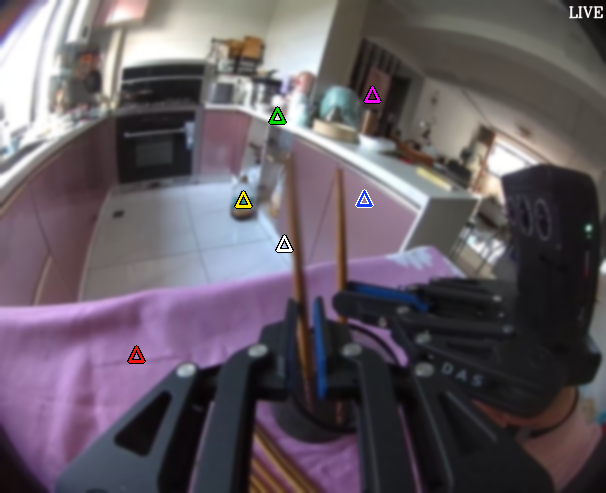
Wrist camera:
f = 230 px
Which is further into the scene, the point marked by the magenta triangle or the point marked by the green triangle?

the point marked by the magenta triangle

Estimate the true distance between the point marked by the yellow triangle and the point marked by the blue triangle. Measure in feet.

~3.5 feet

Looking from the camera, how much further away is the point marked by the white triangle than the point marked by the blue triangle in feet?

~2.1 feet

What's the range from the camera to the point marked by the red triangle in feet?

~0.6 feet

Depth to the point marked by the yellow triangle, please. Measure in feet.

~5.3 feet

